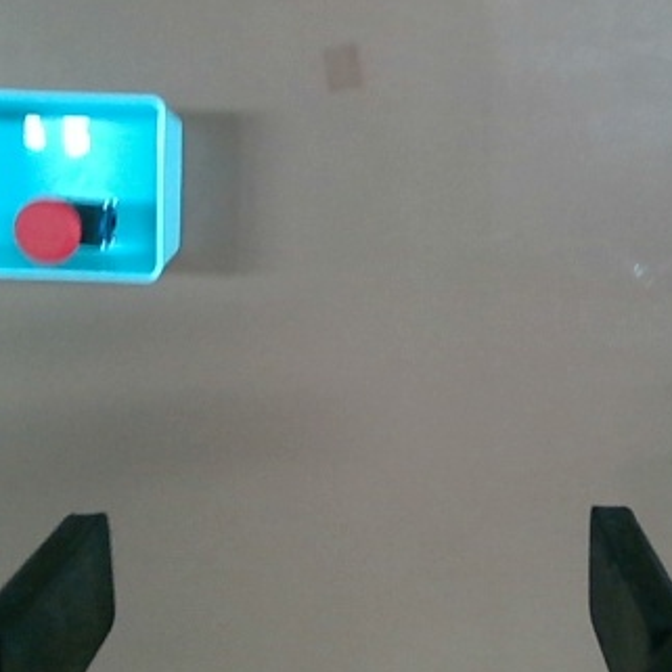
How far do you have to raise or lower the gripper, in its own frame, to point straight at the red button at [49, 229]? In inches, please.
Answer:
Move 1.2 inches up.
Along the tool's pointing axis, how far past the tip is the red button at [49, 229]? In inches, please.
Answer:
I'd say 12.1 inches.
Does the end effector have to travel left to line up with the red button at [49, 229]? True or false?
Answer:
True.
